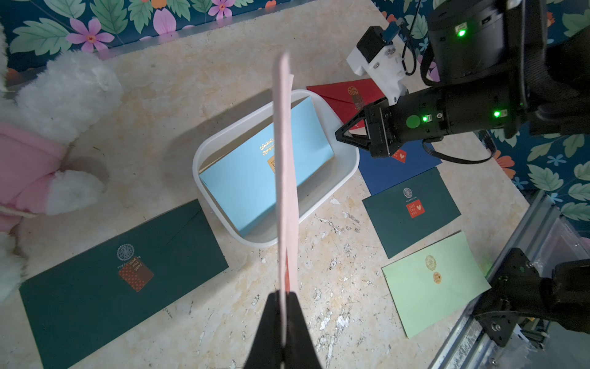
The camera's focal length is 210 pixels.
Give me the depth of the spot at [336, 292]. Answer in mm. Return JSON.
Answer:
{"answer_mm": 337}
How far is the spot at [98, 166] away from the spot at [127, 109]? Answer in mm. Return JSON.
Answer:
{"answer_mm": 99}
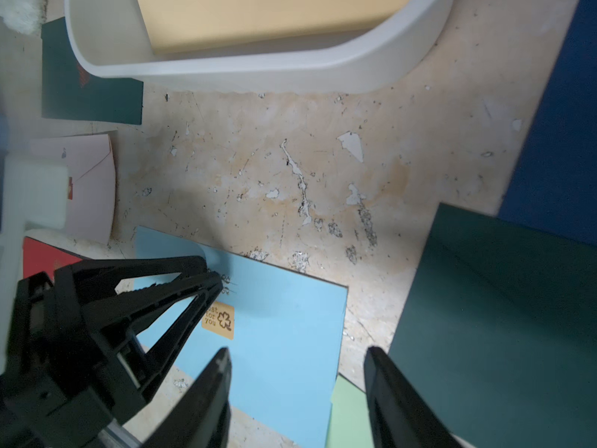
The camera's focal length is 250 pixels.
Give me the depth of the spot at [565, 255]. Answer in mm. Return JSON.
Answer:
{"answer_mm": 116}
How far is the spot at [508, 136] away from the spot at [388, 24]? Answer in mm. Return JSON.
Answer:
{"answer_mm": 81}
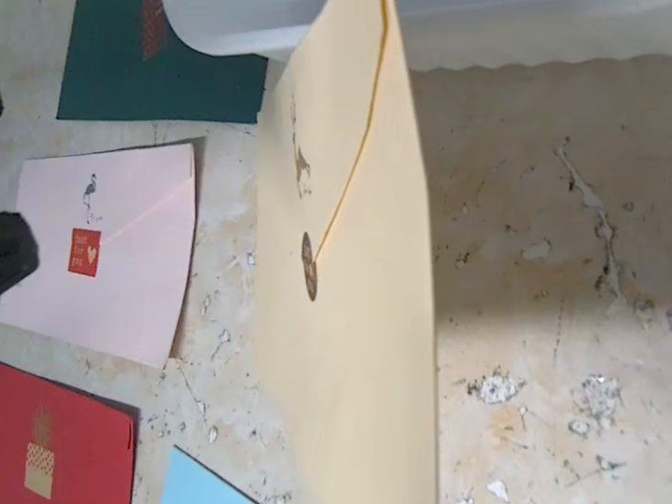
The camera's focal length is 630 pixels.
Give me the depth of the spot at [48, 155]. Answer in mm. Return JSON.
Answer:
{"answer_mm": 474}
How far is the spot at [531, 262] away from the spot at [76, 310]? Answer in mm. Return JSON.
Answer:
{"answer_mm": 313}
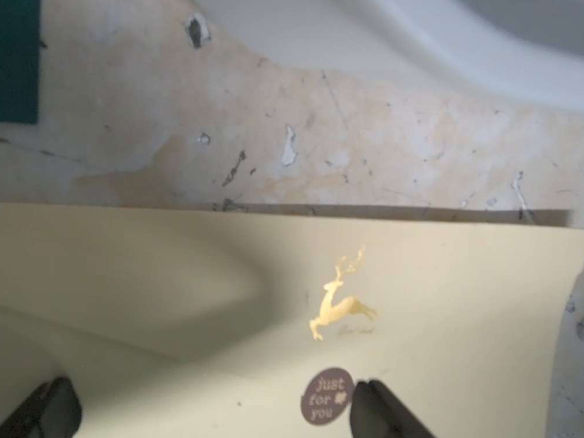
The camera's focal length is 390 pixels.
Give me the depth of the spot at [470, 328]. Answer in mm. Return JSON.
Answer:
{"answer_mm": 159}
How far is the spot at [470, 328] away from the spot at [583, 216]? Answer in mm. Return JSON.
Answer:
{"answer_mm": 73}
